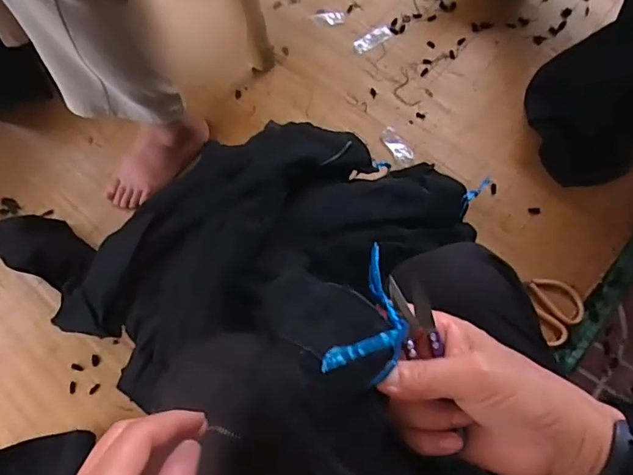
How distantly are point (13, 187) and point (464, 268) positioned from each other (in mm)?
934

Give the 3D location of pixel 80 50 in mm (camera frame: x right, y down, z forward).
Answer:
(-343, -271, 708)

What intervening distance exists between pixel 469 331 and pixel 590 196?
0.693m

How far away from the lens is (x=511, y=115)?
3.035 ft

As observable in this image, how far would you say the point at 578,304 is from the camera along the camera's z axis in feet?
2.610

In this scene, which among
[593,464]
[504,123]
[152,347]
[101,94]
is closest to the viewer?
[593,464]

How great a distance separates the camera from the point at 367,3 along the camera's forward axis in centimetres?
104.3

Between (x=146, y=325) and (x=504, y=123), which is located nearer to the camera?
(x=146, y=325)

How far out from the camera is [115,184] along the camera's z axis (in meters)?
0.905

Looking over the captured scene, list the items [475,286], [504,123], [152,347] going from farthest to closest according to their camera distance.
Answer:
1. [504,123]
2. [152,347]
3. [475,286]

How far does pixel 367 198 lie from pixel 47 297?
599 millimetres

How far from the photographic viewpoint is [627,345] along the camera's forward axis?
0.781 metres

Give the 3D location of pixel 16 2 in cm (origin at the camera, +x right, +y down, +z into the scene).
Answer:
(-40.2, -31.5, 65.2)

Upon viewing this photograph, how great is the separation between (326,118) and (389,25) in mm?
257

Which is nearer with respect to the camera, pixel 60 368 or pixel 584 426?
pixel 584 426

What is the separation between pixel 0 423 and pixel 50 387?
0.095 meters

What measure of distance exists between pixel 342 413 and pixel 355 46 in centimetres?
90.1

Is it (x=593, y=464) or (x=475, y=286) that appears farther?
(x=475, y=286)

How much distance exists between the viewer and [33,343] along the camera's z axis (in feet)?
2.760

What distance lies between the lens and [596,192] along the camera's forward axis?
84.2cm

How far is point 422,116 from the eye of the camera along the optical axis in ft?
3.105

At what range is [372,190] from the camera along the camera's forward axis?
73.1 centimetres

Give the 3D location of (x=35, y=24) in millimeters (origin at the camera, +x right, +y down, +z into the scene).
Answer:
(-392, -298, 679)
